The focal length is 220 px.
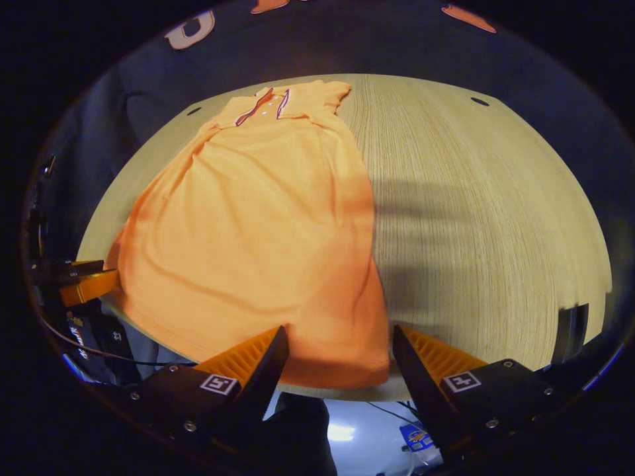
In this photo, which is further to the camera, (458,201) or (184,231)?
(184,231)

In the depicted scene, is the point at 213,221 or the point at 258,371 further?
the point at 213,221

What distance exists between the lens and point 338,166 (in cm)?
20.4

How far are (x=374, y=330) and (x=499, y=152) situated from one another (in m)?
0.32

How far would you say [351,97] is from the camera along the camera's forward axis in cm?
32.0

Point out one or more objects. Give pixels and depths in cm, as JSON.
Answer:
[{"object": "table", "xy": [492, 211], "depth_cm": 15.8}]

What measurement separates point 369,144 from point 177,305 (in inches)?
11.28

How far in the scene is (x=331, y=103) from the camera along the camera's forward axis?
290 millimetres

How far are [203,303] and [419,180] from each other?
0.24m

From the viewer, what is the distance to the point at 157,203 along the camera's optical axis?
22.2cm

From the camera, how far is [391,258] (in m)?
0.15

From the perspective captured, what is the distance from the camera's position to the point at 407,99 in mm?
301

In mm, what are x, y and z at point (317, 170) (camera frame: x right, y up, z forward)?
(-1, 77, 205)

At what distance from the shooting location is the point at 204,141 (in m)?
0.28

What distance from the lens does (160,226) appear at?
0.665ft

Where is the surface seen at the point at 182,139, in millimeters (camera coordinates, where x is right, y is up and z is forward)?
(-303, 247, 347)

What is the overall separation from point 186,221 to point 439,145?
1.051 ft

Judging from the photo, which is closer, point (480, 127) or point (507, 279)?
point (507, 279)
